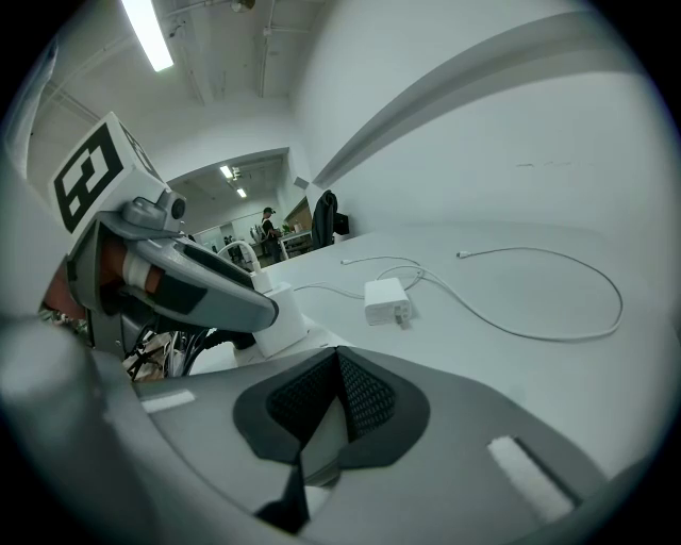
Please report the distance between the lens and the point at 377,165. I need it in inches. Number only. 46.8
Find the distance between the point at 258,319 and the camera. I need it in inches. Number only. 3.9
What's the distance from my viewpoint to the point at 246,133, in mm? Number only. 1844
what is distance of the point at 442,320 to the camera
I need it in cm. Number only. 15.7
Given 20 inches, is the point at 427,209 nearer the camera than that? Nope.
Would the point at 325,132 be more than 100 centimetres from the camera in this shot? Yep.
